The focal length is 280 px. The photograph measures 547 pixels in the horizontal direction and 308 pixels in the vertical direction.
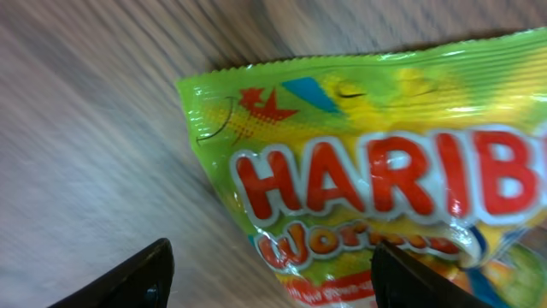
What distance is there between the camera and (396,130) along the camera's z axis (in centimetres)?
9.2

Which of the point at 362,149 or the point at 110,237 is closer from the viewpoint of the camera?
the point at 362,149

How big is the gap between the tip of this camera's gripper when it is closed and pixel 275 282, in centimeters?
4.8

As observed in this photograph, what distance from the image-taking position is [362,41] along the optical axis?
10.3 cm

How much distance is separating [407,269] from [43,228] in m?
0.14

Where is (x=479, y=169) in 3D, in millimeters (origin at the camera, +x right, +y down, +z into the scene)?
(69, 6, 91)

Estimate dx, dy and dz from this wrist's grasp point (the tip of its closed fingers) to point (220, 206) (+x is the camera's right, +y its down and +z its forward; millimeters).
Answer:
(-21, -12, 25)

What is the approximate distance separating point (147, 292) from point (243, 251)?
5.4 cm

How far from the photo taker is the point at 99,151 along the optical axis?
0.11m

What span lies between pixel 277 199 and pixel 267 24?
0.205 ft

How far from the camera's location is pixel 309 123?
9.2 centimetres

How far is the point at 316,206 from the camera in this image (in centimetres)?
9.4

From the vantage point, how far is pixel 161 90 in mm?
104

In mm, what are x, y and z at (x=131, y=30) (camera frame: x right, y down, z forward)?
(-50, -43, 98)

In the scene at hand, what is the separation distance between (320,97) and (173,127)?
0.06m

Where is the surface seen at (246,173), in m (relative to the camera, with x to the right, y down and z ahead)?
(-0.008, 0.007, 0.094)

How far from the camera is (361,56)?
0.323 feet

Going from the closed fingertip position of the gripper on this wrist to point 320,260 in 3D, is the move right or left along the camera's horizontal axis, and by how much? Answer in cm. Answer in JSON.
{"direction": "right", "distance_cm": 1.8}

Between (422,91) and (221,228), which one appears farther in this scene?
(221,228)

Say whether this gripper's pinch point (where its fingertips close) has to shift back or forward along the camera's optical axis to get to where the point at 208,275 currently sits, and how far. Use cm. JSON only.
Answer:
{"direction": "forward", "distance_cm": 3.6}

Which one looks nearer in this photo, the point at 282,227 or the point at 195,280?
the point at 282,227

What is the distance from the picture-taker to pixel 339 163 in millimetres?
91

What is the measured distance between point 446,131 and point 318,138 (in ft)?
0.14

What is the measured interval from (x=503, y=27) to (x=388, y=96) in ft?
0.19

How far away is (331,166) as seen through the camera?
0.298ft
